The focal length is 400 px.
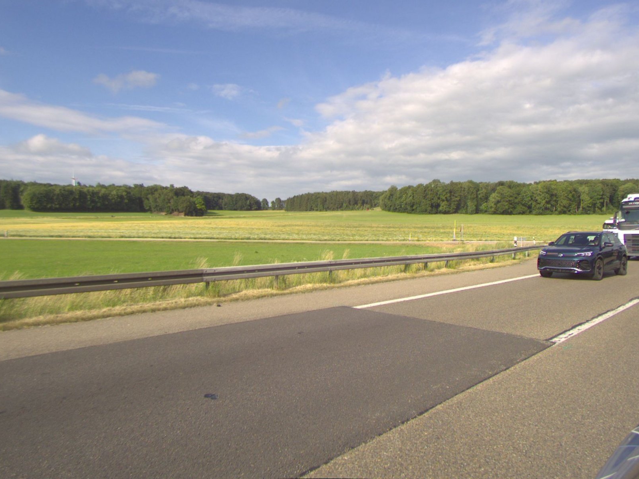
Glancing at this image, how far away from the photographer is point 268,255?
141 feet

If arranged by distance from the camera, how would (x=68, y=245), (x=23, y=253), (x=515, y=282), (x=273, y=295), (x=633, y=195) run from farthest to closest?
(x=68, y=245) > (x=23, y=253) > (x=633, y=195) > (x=515, y=282) > (x=273, y=295)

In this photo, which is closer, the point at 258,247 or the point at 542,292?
the point at 542,292

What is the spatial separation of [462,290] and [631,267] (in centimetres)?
1146

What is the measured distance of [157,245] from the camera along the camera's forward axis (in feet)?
204

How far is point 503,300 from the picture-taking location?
8968 millimetres

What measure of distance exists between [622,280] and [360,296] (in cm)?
923

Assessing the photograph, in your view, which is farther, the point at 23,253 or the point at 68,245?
the point at 68,245

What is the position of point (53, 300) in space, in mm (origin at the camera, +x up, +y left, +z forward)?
(-1614, 7289, 11014)

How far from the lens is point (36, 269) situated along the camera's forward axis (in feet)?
99.5

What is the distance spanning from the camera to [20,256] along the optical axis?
137 feet

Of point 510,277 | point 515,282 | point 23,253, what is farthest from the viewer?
point 23,253

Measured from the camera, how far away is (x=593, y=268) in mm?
12862

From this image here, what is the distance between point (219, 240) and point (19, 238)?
130ft

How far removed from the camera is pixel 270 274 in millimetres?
10464

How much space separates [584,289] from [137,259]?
1448 inches

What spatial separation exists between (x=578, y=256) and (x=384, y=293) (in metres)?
7.53

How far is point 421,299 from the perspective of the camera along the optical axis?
30.4ft

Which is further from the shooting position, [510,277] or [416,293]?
[510,277]

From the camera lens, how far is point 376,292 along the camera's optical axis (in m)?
10.4

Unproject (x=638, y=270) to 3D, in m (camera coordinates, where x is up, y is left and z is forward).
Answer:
(-1.20, -12.80, 15.70)

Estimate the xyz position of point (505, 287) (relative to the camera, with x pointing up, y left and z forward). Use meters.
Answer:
(-1.32, -5.34, 11.29)

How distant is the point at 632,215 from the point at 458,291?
20.2 m
